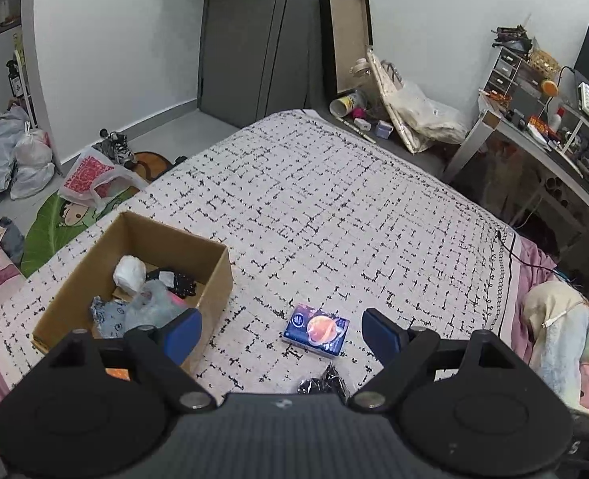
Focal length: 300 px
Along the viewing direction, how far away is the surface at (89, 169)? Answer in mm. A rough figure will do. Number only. 971
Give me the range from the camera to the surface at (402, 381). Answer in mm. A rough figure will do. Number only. 68
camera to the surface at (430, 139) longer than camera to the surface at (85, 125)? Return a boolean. False
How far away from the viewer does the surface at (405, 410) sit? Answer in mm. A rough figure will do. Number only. 54
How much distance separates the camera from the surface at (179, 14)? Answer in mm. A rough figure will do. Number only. 1101
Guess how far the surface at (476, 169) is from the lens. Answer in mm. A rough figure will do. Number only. 885
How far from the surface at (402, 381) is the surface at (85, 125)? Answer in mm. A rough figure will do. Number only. 1504
